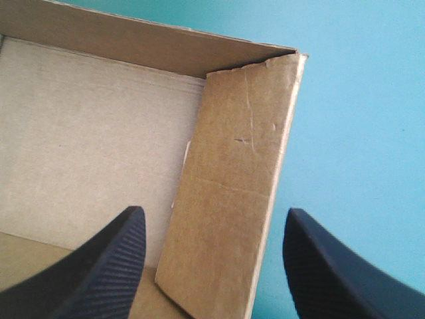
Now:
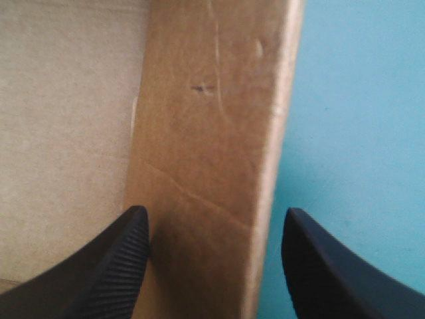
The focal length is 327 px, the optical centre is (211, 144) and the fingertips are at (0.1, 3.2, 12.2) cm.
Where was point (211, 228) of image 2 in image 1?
[247, 201]
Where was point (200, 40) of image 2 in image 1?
[241, 117]
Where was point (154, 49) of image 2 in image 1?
[207, 116]
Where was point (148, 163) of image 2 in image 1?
[199, 177]
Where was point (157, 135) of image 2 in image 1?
[207, 162]
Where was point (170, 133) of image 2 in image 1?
[218, 161]
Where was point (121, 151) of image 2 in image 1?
[177, 175]
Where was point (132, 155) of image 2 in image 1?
[185, 174]
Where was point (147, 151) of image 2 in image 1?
[199, 171]
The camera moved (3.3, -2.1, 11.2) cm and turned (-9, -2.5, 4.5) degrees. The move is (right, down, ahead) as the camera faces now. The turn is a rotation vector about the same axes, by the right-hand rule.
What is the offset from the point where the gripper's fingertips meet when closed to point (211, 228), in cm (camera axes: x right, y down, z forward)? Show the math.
In image 1: (247, 201)
Lens distortion: small
With the camera's turn undone = (247, 201) rotated by (9, 2.5, -4.5) degrees = (263, 146)
Disparity in y = 146 - 228 = -82 px
Pixels from centre = 146 - 144 = 2 px
Depth = (focal length × move down - pixels from centre × move ahead) / disparity = (327 × (-2.1) - 2 × 11.2) / (-82) = (-686.7 - 22.4) / (-82) = -709.1 / (-82) = 8.6 cm
Right of the camera = (x - centre x) × depth / focal length = (211 - 211) × 8.6 / 327 = 0.0 cm
Down from the camera = (y - centre y) × depth / focal length = (228 - 144) × 8.6 / 327 = 2.2 cm
Offset = (right, down, depth) - fingertips = (0.0, 2.2, 8.6) - (0.1, 3.2, 12.2) = (-0.1, -1.0, -3.6) cm
Is that point where the fingertips would close? no
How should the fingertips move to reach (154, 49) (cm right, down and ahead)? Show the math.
In image 1: (207, 116)
Lens distortion: small
With the camera's turn undone = (207, 116) rotated by (9, 2.5, -4.5) degrees = (217, 63)
Disparity in x = 217 - 154 = 63 px
Pixels from centre = 217 - 211 = 6 px
Depth = (focal length × move right - pixels from centre × move ahead) / disparity = (327 × 3.3 - 6 × 11.2) / 63 = (1079.1 - 67.2) / 63 = 1011.9 / 63 = 16.1 cm
Right of the camera = (x - centre x) × depth / focal length = (154 - 211) × 16.1 / 327 = -2.8 cm
Down from the camera = (y - centre y) × depth / focal length = (49 - 144) × 16.1 / 327 = -4.7 cm
Offset = (right, down, depth) - fingertips = (-2.8, -4.7, 16.1) - (0.1, 3.2, 12.2) = (-2.9, -7.9, 3.9) cm
Is that point where the fingertips would close? no
